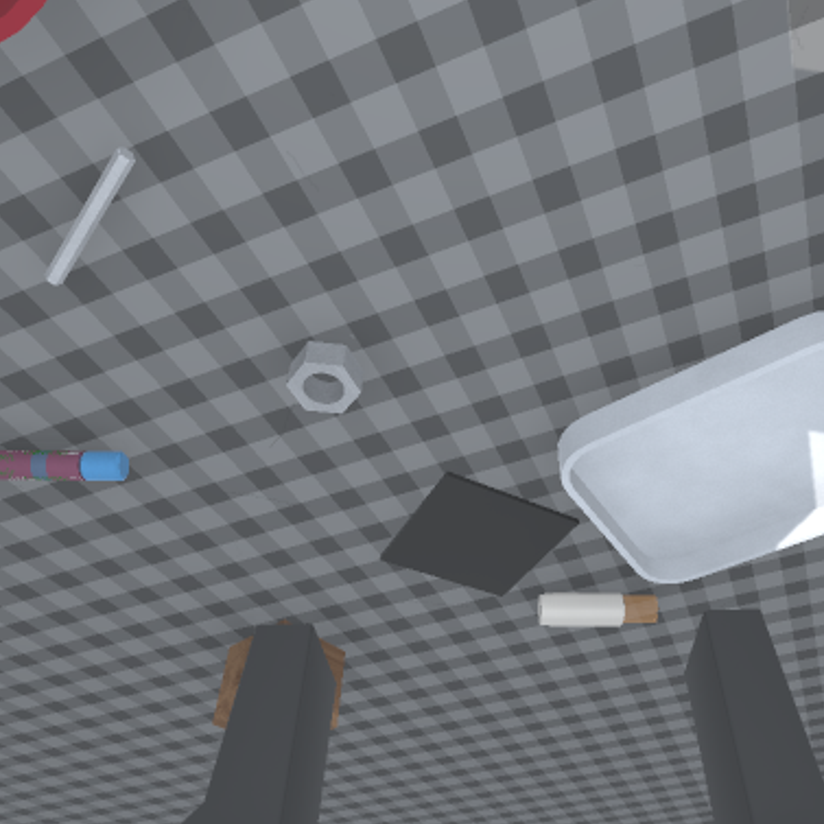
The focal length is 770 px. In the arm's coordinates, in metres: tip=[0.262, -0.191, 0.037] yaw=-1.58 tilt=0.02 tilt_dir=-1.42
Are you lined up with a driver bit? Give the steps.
Driver bit: pixel (90, 215)
Where the gripper would land: (489, 253)
Gap right in the picture ≈ -0.100 m
Gap up in the picture ≈ 0.018 m
Picture right, in the arm's axes = (cos(yaw), sin(yaw)) = (cos(-1.58), sin(-1.58)) = (-0.009, -1.000)
Picture up, in the arm's axes = (-sin(yaw), cos(yaw)) = (1.000, -0.009)
Move = gap right · picture right + gap up · picture up = -0.100 · (-0.009, -1.000) + 0.018 · (1.000, -0.009) = (0.019, 0.100) m
Goal = tip + move = (0.262, -0.191) + (0.019, 0.100) = (0.281, -0.091) m
Distance to move = √(0.019² + 0.100²) = 0.102 m
Lined up (within 0.02 m)? 0.102 ≥ 0.02, so no
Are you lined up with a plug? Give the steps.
Plug: pixel (595, 608)
Where the gripper would land: (489, 253)
Gap right in the picture ≈ 0.040 m
Gap up in the picture ≈ -0.168 m
Picture right, in the arm's axes = (cos(yaw), sin(yaw)) = (cos(-1.58), sin(-1.58)) = (-0.009, -1.000)
Picture up, in the arm's axes = (-sin(yaw), cos(yaw)) = (1.000, -0.009)
Move = gap right · picture right + gap up · picture up = 0.040 · (-0.009, -1.000) + (-0.168) · (1.000, -0.009) = (-0.168, -0.038) m
Goal = tip + move = (0.262, -0.191) + (-0.168, -0.038) = (0.094, -0.229) m
Distance to move = √((-0.168)² + (-0.038)²) = 0.172 m
Lined up (within 0.02 m)? 0.172 ≥ 0.02, so no
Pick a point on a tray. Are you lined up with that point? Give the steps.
Tray: pixel (744, 451)
Where the gripper would land: (489, 253)
Gap right in the picture ≈ 0.087 m
Gap up in the picture ≈ -0.081 m
Picture right, in the arm's axes = (cos(yaw), sin(yaw)) = (cos(-1.58), sin(-1.58)) = (-0.009, -1.000)
Picture up, in the arm's axes = (-sin(yaw), cos(yaw)) = (1.000, -0.009)
Move = gap right · picture right + gap up · picture up = 0.087 · (-0.009, -1.000) + (-0.081) · (1.000, -0.009) = (-0.082, -0.086) m
Goal = tip + move = (0.262, -0.191) + (-0.082, -0.086) = (0.180, -0.277) m
Distance to move = √((-0.082)² + (-0.086)²) = 0.119 m
Lined up (within 0.02 m)? 0.119 ≥ 0.02, so no
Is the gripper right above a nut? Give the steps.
Nut: pixel (322, 390)
Where the gripper would land: (489, 253)
Gap right in the picture ≈ -0.054 m
Gap up in the picture ≈ -0.043 m
Picture right, in the arm's axes = (cos(yaw), sin(yaw)) = (cos(-1.58), sin(-1.58)) = (-0.009, -1.000)
Picture up, in the arm's axes = (-sin(yaw), cos(yaw)) = (1.000, -0.009)
Move = gap right · picture right + gap up · picture up = -0.054 · (-0.009, -1.000) + (-0.043) · (1.000, -0.009) = (-0.043, 0.054) m
Goal = tip + move = (0.262, -0.191) + (-0.043, 0.054) = (0.219, -0.137) m
Distance to move = √((-0.043)² + 0.054²) = 0.069 m
Lined up (within 0.02 m)? 0.069 ≥ 0.02, so no
